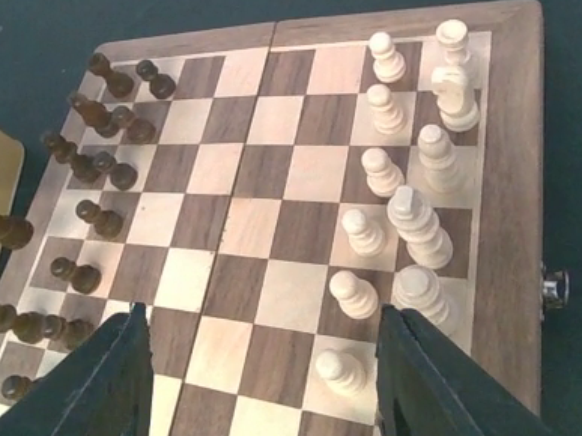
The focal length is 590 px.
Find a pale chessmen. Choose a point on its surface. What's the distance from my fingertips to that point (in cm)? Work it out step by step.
Where the fingertips would meet: at (263, 343), depth: about 9.6 cm
Pale chessmen: at (414, 218), depth: about 20.9 cm
Ahead = object depth - fingertip depth = 20.9 - 9.6 = 11.3 cm
Right of the fingertips: about 5.7 cm
Down from the fingertips: about -0.5 cm
Total distance = sqrt(ahead^2 + right^2 + down^2) = sqrt(11.3^2 + 5.7^2 + (-0.5)^2) = 12.7 cm
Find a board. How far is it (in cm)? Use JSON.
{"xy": [230, 245], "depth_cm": 29.0}
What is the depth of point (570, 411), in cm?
22.0
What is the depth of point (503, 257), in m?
0.23
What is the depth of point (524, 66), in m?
0.27
